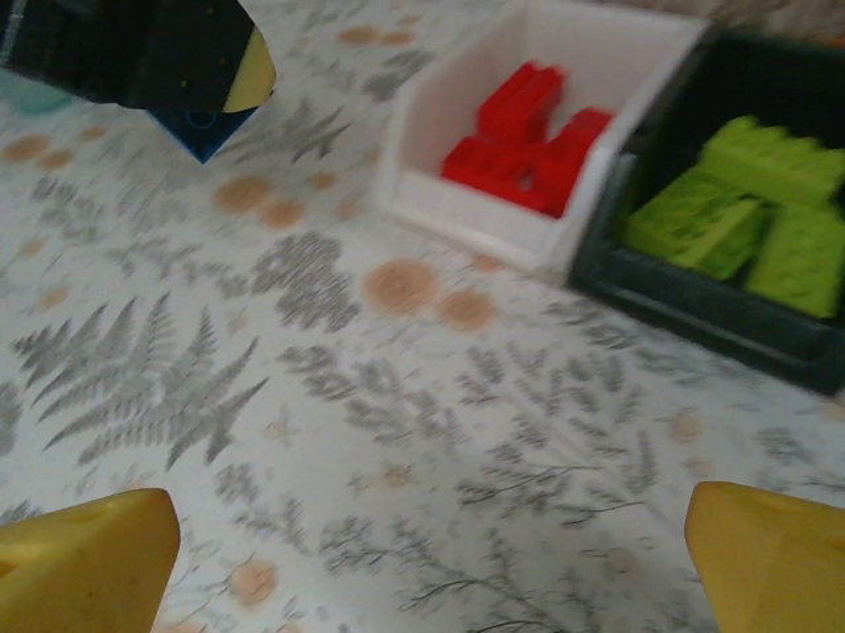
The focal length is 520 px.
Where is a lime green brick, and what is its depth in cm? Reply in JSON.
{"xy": [782, 168], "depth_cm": 26.1}
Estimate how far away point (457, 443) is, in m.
0.235
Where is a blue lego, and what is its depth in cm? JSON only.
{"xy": [201, 132], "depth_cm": 22.2}
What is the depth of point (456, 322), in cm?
27.7
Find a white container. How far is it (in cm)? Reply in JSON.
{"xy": [621, 53], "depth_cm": 32.1}
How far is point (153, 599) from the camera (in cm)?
8.7
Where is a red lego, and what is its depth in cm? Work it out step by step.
Location: (515, 115)
Edges: (495, 91), (551, 114)
Apparent size = √((551 − 495)² + (114 − 91)²) = 61 px
Real size ≈ 3.9 cm
Distance = focal length × real size ÷ apparent size = 520 × 3.9 ÷ 61 = 33.2 cm
